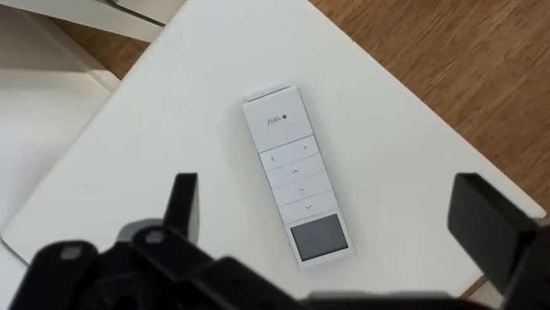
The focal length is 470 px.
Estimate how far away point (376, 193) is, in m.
0.342
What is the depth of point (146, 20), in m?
0.857
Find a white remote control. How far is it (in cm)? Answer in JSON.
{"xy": [277, 119], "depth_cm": 33.0}
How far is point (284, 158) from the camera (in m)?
0.332
